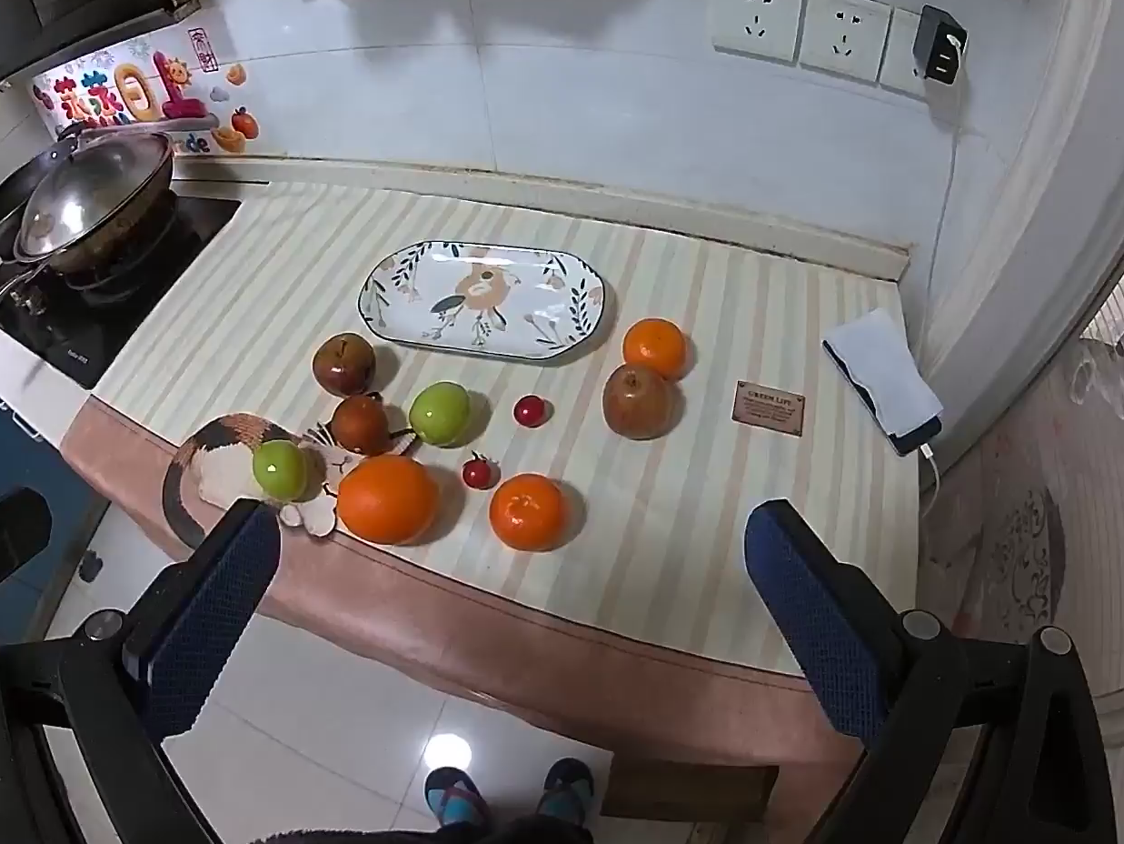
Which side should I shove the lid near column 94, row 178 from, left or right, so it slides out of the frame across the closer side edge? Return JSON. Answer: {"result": "right"}
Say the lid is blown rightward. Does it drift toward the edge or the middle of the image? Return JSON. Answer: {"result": "the middle"}
